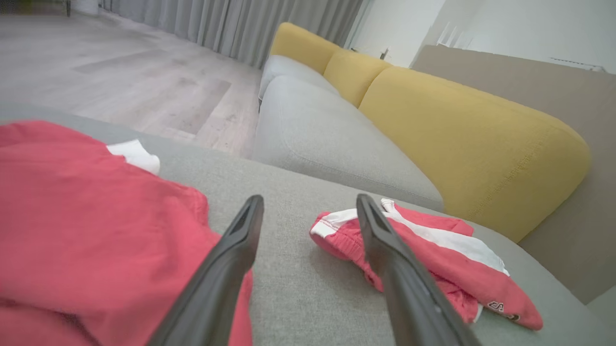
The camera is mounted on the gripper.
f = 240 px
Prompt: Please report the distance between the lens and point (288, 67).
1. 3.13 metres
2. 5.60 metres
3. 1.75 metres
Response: 3. 1.75 metres

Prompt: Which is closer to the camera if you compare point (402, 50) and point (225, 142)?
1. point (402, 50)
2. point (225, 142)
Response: 2. point (225, 142)

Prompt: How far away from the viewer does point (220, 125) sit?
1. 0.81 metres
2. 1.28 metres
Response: 2. 1.28 metres

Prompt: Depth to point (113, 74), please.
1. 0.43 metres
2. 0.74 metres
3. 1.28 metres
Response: 3. 1.28 metres

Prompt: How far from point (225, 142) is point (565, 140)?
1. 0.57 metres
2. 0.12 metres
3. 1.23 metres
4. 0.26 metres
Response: 3. 1.23 metres

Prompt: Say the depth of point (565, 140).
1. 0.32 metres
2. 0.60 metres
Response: 2. 0.60 metres

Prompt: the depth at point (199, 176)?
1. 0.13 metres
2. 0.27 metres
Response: 2. 0.27 metres

